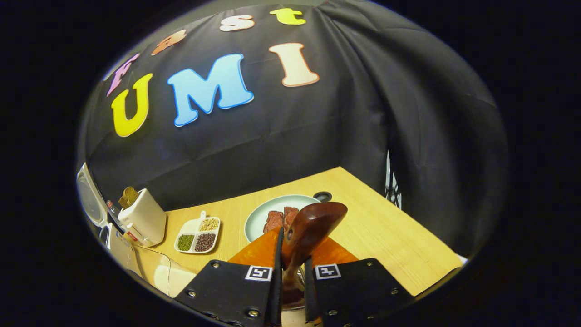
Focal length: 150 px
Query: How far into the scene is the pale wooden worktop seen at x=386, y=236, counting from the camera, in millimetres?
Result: 223 millimetres
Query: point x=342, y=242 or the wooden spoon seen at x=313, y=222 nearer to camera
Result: The wooden spoon seen at x=313, y=222
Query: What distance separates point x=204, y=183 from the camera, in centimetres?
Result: 52.4 centimetres
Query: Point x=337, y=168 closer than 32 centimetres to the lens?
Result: No
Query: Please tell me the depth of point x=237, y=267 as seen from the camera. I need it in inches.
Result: 2.4 inches
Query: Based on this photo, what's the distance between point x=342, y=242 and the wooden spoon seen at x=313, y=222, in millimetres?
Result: 244 millimetres
